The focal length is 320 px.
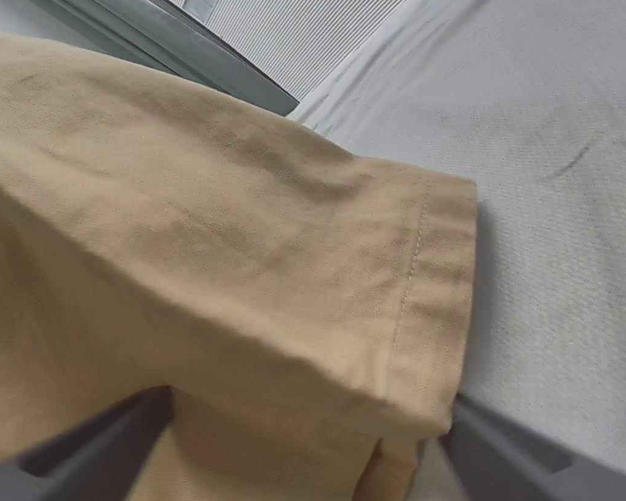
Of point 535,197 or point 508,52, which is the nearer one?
point 535,197

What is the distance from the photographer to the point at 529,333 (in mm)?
83

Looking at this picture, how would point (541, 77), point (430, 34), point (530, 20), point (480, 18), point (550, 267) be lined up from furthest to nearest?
point (430, 34) → point (480, 18) → point (530, 20) → point (541, 77) → point (550, 267)

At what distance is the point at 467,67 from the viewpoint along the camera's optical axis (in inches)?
7.91

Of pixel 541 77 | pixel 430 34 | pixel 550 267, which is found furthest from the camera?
pixel 430 34

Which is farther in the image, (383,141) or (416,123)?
(383,141)

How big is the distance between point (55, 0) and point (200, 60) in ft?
2.757

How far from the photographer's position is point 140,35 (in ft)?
3.362

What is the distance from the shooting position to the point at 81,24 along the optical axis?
100.4cm

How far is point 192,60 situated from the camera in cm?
109.7

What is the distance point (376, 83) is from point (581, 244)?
0.366m

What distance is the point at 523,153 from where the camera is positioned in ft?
0.393

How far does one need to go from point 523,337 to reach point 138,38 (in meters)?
1.539

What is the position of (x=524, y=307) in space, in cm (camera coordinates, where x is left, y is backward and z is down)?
(-6.6, -8.9, 1.9)

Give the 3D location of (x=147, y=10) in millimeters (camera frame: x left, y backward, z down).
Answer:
(659, -958, -960)

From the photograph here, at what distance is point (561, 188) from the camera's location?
96 millimetres

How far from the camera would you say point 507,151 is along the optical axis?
0.129 meters

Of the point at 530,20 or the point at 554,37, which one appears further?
the point at 530,20

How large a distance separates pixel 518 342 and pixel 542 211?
0.048 m

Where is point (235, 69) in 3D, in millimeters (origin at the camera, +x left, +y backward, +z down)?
(307, -1129, -727)

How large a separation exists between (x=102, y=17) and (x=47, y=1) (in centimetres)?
38.2

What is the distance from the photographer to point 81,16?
97.5cm

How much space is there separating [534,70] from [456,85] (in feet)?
0.231
